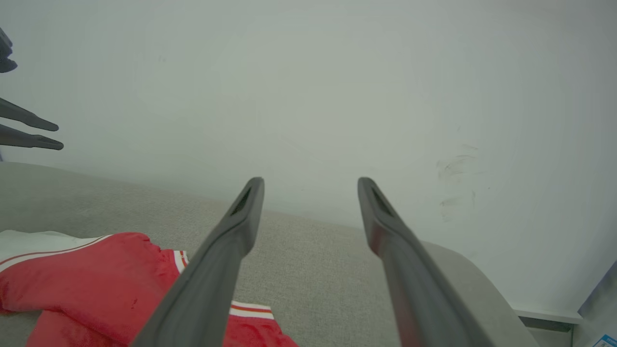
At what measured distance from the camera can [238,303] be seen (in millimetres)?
252

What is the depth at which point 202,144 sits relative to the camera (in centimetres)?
61.1

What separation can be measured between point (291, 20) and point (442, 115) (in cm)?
39.3

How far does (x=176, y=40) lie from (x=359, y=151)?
50.1 centimetres

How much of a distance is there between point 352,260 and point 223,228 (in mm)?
313

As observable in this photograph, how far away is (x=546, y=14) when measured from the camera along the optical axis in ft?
1.421

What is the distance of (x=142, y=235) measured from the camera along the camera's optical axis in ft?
0.972

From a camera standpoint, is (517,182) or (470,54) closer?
(470,54)

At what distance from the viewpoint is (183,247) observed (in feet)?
1.042

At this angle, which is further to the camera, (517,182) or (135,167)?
(135,167)

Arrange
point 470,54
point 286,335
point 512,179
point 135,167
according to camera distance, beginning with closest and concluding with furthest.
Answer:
point 286,335 → point 470,54 → point 512,179 → point 135,167

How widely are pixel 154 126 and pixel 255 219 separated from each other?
0.657 meters

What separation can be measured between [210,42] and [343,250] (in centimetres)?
52.7

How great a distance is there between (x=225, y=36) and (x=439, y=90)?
0.489 metres

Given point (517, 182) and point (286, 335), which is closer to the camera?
point (286, 335)

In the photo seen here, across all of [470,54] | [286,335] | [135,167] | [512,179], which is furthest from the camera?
[135,167]

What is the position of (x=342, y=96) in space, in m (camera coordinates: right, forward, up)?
(0.081, 0.532, 0.169)

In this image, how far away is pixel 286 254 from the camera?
1.116 ft

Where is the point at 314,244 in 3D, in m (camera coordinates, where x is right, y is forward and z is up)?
(0.013, 0.376, -0.119)

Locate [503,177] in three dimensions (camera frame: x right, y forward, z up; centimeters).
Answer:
(47.5, 54.7, -1.6)

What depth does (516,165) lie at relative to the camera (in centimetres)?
53.5

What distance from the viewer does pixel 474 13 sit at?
1.485 ft

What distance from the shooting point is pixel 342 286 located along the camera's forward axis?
0.997 ft
